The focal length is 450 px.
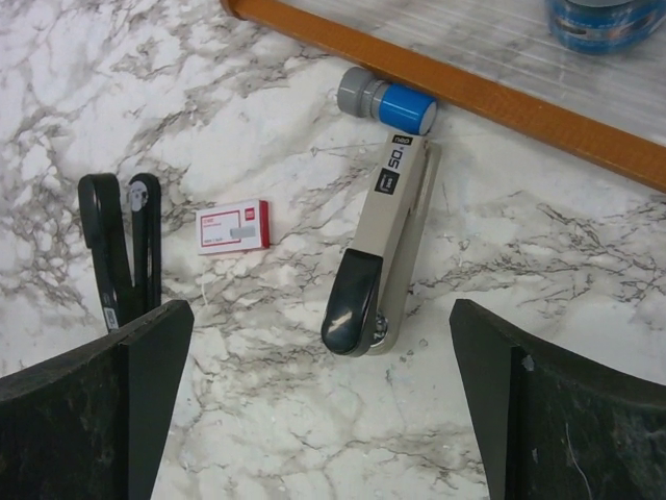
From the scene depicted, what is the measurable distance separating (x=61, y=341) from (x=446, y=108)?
46.2 cm

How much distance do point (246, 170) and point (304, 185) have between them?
6.1 cm

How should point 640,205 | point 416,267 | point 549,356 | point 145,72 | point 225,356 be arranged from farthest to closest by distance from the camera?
point 145,72, point 225,356, point 416,267, point 640,205, point 549,356

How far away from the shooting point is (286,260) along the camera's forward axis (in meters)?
0.360

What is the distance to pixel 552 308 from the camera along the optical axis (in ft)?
0.889

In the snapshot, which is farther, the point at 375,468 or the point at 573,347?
the point at 375,468

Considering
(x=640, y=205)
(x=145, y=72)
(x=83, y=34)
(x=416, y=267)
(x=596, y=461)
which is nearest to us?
(x=596, y=461)

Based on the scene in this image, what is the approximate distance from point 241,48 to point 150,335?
341mm

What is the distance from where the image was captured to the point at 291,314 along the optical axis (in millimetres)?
356

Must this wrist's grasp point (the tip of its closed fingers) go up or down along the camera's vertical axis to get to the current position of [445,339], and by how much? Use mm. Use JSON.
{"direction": "down", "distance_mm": 40}

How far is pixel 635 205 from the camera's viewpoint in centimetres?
25.4

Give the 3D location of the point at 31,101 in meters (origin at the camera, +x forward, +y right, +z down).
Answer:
(0.540, -0.361, -0.178)

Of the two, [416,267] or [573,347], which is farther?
[416,267]

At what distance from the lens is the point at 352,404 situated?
329mm

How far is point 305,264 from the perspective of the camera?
1.157ft

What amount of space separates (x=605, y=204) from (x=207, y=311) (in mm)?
312

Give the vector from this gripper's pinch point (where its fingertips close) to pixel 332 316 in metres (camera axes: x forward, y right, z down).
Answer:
(0.123, 0.003, 0.020)

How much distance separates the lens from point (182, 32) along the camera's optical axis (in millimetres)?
427

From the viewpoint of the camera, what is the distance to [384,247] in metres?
0.271

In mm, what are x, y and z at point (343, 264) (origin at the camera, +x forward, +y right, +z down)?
(278, 7, 9)

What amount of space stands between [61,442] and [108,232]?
0.343 m

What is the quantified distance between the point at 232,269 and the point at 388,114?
0.184 metres

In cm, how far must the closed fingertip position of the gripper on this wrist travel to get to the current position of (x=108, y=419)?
7.1

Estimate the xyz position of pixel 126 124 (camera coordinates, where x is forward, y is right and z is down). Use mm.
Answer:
(457, -209, -127)

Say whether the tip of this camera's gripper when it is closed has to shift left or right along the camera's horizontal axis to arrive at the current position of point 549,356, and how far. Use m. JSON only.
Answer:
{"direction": "right", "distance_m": 0.048}

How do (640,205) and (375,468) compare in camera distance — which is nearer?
(640,205)

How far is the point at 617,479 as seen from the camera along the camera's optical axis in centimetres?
6.2
